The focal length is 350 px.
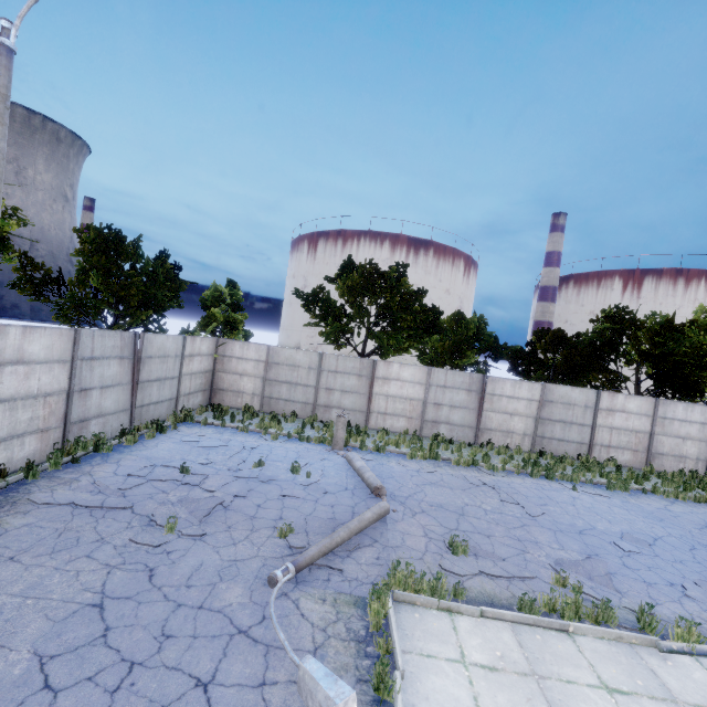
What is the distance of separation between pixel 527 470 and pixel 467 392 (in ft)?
15.5

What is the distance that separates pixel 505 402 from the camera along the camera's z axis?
722 inches

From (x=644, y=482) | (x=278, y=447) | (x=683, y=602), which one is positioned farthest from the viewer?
(x=644, y=482)

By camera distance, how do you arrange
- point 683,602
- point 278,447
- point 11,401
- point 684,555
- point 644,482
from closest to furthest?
point 683,602, point 11,401, point 684,555, point 278,447, point 644,482

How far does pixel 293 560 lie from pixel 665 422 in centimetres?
2058

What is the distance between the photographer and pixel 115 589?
5.62 m

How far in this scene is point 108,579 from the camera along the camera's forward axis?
5809 mm

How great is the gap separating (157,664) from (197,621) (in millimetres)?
753

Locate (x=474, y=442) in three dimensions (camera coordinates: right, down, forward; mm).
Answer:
(6368, 4681, 18609)

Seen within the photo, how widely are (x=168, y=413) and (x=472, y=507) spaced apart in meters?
12.8

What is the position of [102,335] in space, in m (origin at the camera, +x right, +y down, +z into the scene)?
(-8.15, -0.59, 11.47)

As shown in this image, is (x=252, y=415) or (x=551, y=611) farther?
(x=252, y=415)

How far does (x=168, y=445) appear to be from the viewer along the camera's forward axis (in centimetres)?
1210

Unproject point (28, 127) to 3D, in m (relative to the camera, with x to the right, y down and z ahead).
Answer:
(-68.51, -47.57, 74.44)

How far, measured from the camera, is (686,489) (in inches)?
602

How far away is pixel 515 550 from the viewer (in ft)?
27.8

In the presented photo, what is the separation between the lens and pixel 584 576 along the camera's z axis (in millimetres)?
7762

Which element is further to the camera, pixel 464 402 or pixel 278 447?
pixel 464 402

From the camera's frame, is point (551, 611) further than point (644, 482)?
No

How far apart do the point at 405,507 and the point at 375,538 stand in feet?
6.87

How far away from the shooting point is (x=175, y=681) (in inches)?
170

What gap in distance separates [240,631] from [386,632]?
212 cm

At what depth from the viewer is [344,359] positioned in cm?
1880
